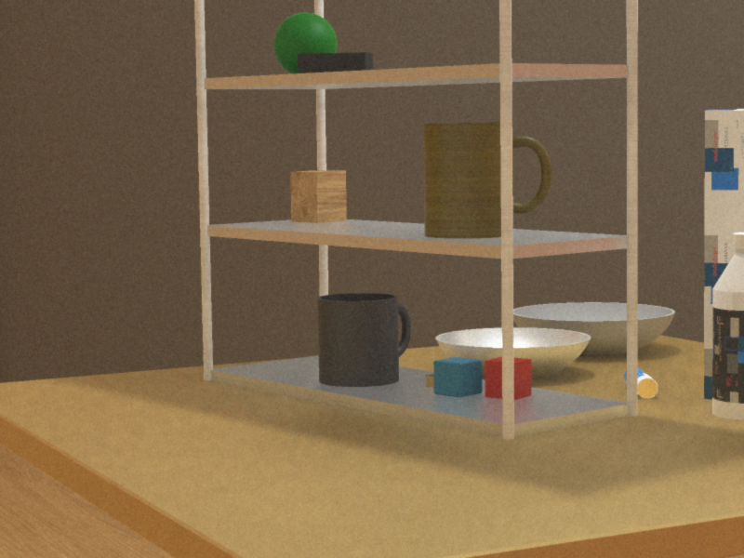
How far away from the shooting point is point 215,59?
5424 mm

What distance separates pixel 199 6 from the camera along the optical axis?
1.749m

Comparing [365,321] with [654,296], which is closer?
[365,321]

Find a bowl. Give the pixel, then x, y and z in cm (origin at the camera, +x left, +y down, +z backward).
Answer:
[523,337], at (-16.8, 6.5, -186.3)

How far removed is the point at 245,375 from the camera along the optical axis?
1.746 m

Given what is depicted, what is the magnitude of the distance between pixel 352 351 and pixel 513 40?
133.61 inches

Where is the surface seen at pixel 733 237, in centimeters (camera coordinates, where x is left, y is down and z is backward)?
(-33.0, -3.8, -152.7)

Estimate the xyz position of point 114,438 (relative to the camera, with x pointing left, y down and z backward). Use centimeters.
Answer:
(22.5, 14.0, -146.6)

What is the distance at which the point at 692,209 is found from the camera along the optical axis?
4722 mm

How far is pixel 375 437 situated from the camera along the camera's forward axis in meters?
1.452

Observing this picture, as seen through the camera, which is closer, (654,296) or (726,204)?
(726,204)

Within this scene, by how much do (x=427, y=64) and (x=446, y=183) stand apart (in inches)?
141.48

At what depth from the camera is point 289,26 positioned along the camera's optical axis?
1.725m

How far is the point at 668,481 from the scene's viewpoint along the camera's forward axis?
1.262m

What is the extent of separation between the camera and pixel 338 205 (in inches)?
71.08

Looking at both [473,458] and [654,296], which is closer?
[473,458]

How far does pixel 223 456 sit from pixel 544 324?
61.0 cm

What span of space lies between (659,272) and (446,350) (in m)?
3.115
